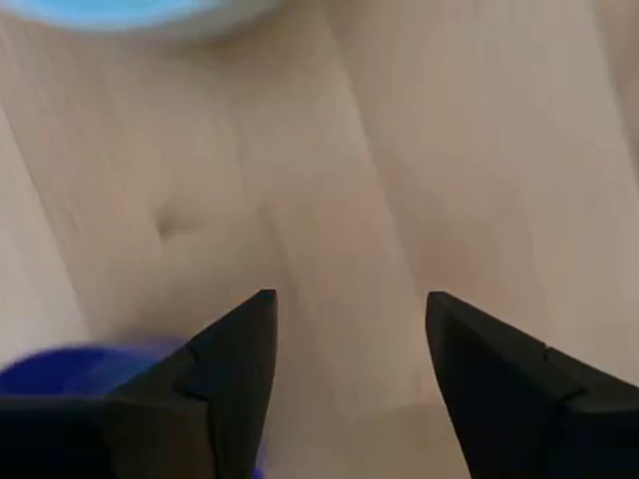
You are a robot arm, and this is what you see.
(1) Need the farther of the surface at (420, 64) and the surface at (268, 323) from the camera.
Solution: the surface at (420, 64)
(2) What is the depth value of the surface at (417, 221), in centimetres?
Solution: approximately 17.3 cm
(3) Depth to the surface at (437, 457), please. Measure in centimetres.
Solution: approximately 18.5 cm
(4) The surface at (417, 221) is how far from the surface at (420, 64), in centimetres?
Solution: approximately 6.0 cm
